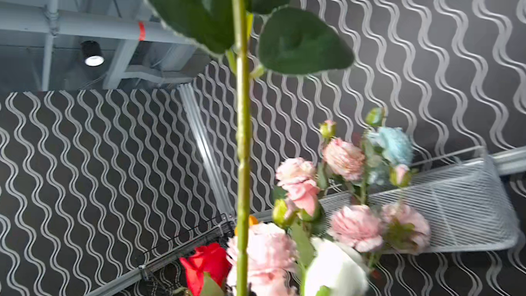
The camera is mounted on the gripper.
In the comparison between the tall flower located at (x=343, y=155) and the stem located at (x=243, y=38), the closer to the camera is the stem.
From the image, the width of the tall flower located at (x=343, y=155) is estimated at 7.0 cm.
